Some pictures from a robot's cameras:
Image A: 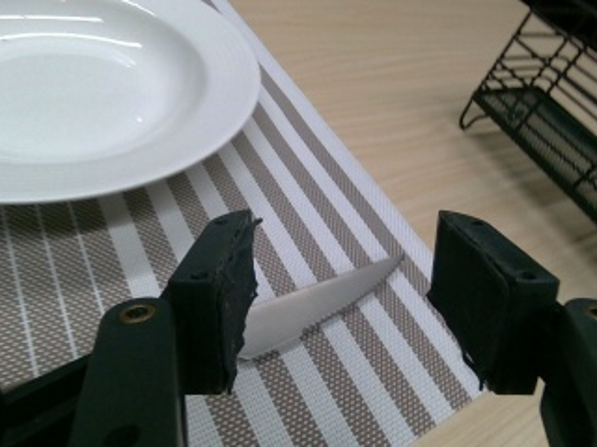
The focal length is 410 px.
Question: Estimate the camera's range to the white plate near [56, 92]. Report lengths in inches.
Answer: Approximately 9.0 inches

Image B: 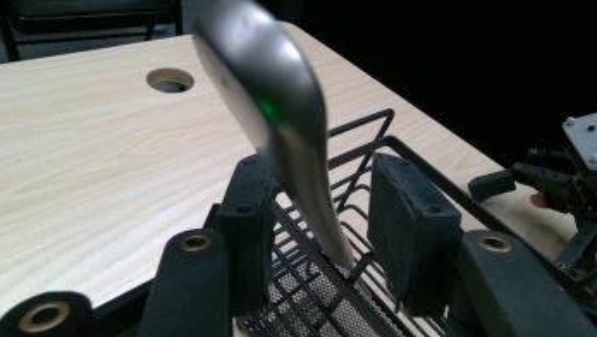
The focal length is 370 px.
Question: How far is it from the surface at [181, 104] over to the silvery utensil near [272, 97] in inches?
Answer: Approximately 13.8 inches

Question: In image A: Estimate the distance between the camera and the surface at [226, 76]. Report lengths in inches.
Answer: Approximately 9.1 inches

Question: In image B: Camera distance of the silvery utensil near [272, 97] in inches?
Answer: Approximately 1.8 inches

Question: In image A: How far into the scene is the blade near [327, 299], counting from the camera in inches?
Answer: Approximately 7.4 inches

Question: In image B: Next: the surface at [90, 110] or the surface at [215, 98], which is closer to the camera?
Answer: The surface at [90, 110]

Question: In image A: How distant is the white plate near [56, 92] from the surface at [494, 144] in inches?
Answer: Approximately 11.9 inches

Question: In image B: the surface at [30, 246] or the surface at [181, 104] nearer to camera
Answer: The surface at [30, 246]

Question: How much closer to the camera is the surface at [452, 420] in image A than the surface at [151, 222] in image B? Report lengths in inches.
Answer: 4.0 inches

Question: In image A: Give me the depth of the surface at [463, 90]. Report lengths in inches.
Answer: Approximately 14.1 inches

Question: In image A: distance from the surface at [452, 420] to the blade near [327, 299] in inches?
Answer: Approximately 2.9 inches

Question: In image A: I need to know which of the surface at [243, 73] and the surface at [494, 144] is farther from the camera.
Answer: The surface at [494, 144]

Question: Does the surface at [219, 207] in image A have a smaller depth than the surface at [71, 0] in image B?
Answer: Yes

